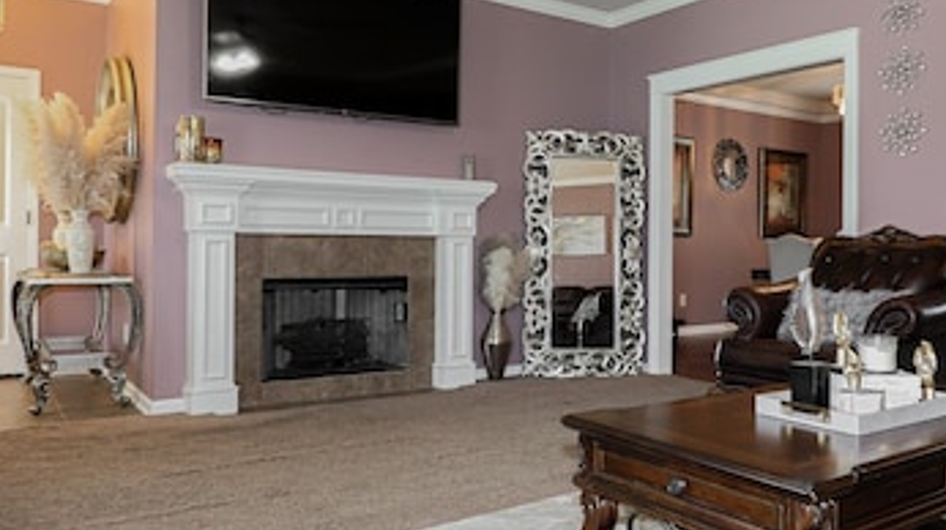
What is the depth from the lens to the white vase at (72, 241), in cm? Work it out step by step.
Edge pixels: (74, 209), (74, 274)
True size parallel to the image plane ≈ 35.7 cm
Apparent size = 274 − 209 = 65 px
Focal length ≈ 810 px
Depth = focal length × true size ÷ apparent size = 810 × 35.7 ÷ 65 = 444.9 cm
